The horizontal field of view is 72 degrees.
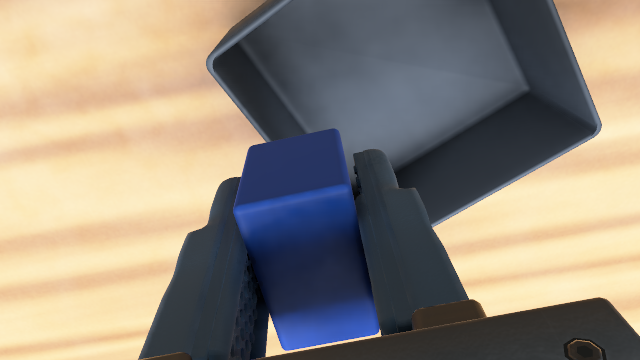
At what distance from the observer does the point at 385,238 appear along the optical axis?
0.335 feet

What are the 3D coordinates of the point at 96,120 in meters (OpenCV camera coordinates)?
(-0.142, -0.038, 0.282)

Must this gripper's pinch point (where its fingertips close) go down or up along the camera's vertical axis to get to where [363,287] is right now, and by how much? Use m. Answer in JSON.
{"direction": "down", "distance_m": 0.023}

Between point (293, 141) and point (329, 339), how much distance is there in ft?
0.197

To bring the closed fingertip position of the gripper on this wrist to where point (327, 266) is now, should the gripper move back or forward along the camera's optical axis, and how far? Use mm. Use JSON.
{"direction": "back", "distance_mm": 36}

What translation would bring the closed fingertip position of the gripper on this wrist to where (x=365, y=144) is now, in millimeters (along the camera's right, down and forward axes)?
(34, -30, 142)

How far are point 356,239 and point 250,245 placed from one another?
27 mm

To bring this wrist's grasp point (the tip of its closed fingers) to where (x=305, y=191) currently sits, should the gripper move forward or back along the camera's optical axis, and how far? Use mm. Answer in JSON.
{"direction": "back", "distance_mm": 45}

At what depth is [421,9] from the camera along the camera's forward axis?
10.12 inches

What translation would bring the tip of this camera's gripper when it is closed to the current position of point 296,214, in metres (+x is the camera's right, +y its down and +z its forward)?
(-0.002, 0.002, -0.044)

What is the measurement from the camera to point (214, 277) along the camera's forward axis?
10.3 cm

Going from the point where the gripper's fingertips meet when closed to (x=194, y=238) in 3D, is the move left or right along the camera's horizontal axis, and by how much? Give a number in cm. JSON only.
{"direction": "left", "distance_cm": 3.0}

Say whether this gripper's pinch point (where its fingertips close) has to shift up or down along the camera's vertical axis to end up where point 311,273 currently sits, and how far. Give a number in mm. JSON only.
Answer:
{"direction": "down", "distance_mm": 18}

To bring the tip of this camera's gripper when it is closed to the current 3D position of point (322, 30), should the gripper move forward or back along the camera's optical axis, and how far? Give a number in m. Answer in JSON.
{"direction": "forward", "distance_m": 0.107}

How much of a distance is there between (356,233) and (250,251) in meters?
0.028

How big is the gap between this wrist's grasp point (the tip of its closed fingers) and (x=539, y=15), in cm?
14.3

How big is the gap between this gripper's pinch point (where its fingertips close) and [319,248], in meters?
0.041

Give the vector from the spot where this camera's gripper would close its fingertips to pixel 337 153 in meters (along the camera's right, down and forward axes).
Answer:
(0.009, -0.014, -0.030)

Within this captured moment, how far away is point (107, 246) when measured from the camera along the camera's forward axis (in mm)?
327

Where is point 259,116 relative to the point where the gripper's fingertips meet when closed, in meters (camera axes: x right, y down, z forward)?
(-0.026, -0.038, 0.064)
